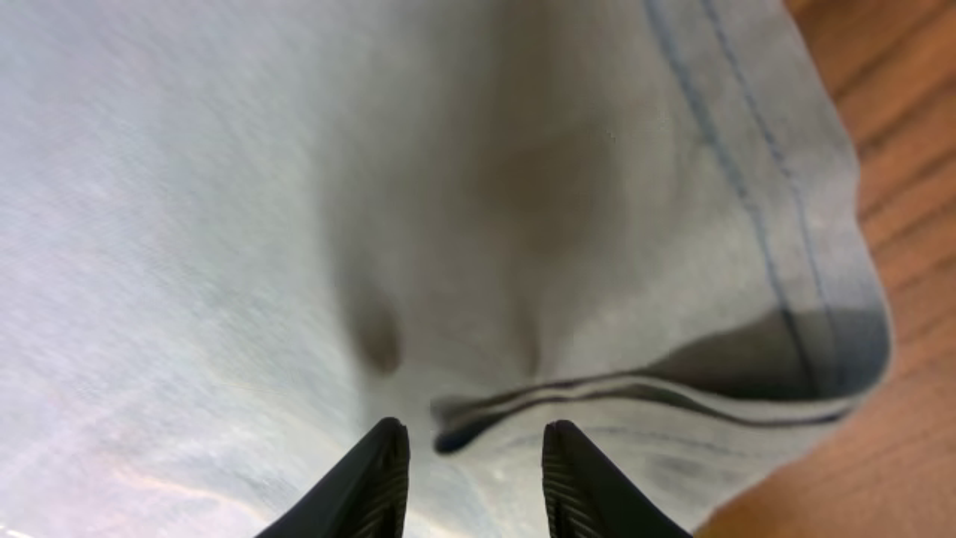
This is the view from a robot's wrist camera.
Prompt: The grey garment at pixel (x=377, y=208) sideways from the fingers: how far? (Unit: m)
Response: 0.018 m left

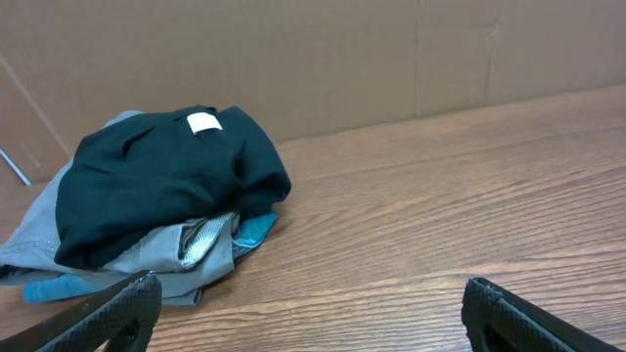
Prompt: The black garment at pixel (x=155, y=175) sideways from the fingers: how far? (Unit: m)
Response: 0.149 m left

